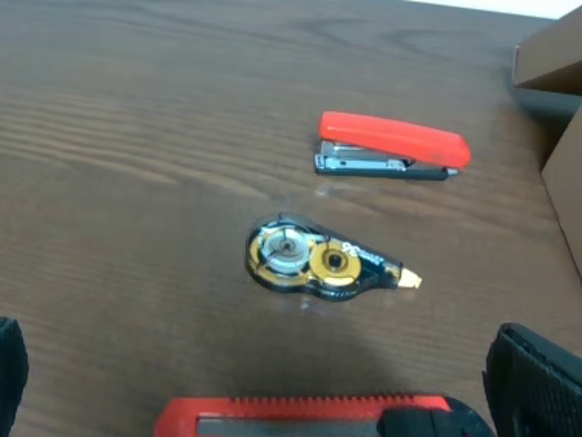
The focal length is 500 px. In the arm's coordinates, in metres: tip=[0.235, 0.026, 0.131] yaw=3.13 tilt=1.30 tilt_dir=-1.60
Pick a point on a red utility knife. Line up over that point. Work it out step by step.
Red utility knife: pixel (320, 423)
Spot straight below the gripper: below the picture
Offset right in the picture ~ 0.038 m
Offset up in the picture ~ 0.039 m
Picture right, in the arm's axes = (cos(yaw), sin(yaw)) = (cos(3.13), sin(3.13)) = (-1.000, 0.012)
Picture up, in the arm's axes = (-sin(yaw), cos(yaw)) = (-0.012, -1.000)
Move = offset right * picture right + offset up * picture up = 0.038 * (-1.000, 0.012) + 0.039 * (-0.012, -1.000) = (-0.038, -0.039) m
Goal = tip + move = (0.235, 0.026) + (-0.038, -0.039) = (0.197, -0.013) m
Length of the move = sqrt((-0.038)**2 + (-0.039)**2) = 0.054 m
Already lined up (within 0.02 m)? 0.054 >= 0.02, so no
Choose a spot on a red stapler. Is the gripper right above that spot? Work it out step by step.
Red stapler: pixel (392, 147)
Spot straight below the gripper: below the picture
Offset right in the picture ~ 0.100 m
Offset up in the picture ~ 0.211 m
Picture right, in the arm's axes = (cos(yaw), sin(yaw)) = (cos(3.13), sin(3.13)) = (-1.000, 0.012)
Picture up, in the arm's axes = (-sin(yaw), cos(yaw)) = (-0.012, -1.000)
Move = offset right * picture right + offset up * picture up = 0.100 * (-1.000, 0.012) + 0.211 * (-0.012, -1.000) = (-0.103, -0.210) m
Goal = tip + move = (0.235, 0.026) + (-0.103, -0.210) = (0.132, -0.184) m
Length of the move = sqrt((-0.103)**2 + (-0.210)**2) = 0.234 m
Lined up (within 0.02 m)? 0.234 >= 0.02, so no
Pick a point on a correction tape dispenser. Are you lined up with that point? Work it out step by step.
Correction tape dispenser: pixel (320, 260)
Spot straight below the gripper: below the picture
Offset right in the picture ~ 0.046 m
Offset up in the picture ~ 0.126 m
Picture right, in the arm's axes = (cos(yaw), sin(yaw)) = (cos(3.13), sin(3.13)) = (-1.000, 0.012)
Picture up, in the arm's axes = (-sin(yaw), cos(yaw)) = (-0.012, -1.000)
Move = offset right * picture right + offset up * picture up = 0.046 * (-1.000, 0.012) + 0.126 * (-0.012, -1.000) = (-0.048, -0.125) m
Goal = tip + move = (0.235, 0.026) + (-0.048, -0.125) = (0.187, -0.099) m
Length of the move = sqrt((-0.048)**2 + (-0.125)**2) = 0.134 m
Lined up (within 0.02 m)? 0.134 >= 0.02, so no
